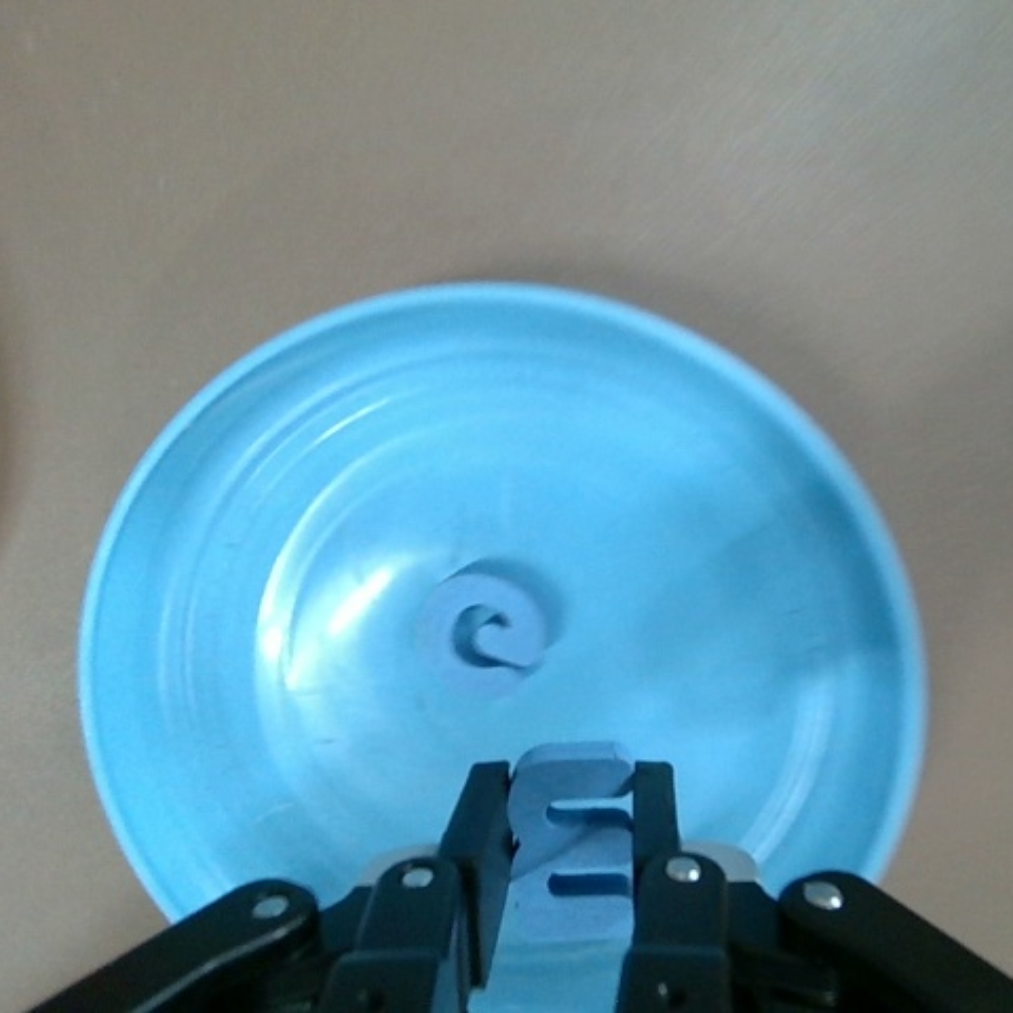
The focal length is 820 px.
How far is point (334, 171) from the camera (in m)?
0.195
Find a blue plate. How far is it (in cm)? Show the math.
Pixel: (292, 716)
Opposite edges: (85, 612), (901, 572)
Span in the image = √((901 - 85)² + (612 - 572)²) = 817 px
Actual span ≈ 19.1 cm
Distance = focal length · actual span / span in the image = 820 · 19.1 / 817 = 19.2 cm
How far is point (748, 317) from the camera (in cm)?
19.9
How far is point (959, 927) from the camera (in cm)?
22.7
